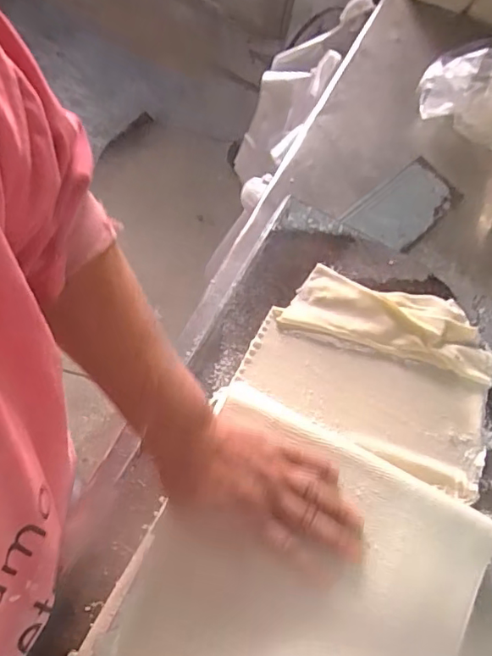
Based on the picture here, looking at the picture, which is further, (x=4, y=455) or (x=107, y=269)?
(x=107, y=269)

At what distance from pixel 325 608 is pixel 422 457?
0.589 ft

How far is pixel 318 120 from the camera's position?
26.81 inches

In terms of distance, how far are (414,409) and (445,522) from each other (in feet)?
0.40

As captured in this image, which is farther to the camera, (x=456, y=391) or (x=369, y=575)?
(x=456, y=391)

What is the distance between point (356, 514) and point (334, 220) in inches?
12.23

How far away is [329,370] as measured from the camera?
0.53 meters

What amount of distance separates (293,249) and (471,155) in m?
0.29

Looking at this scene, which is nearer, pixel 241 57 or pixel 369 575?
pixel 369 575

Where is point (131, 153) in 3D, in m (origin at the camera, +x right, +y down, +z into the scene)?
(-0.321, -0.479, 1.568)

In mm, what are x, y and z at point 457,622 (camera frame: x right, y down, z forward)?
(161, 224, 413)

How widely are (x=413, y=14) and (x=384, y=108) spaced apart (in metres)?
0.16

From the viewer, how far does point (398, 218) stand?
627 millimetres

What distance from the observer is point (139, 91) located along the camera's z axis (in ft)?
5.20

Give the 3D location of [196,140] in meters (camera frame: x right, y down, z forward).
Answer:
(-0.140, -0.516, 1.579)

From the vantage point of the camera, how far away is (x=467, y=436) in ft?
1.74

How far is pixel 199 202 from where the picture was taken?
1529mm

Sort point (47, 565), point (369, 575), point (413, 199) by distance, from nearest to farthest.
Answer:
point (47, 565) < point (369, 575) < point (413, 199)

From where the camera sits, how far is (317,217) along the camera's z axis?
1.956 ft

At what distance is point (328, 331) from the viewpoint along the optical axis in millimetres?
545

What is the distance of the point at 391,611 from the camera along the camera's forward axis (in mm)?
410

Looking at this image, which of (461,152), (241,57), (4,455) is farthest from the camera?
(241,57)

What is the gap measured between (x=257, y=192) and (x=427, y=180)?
194 mm
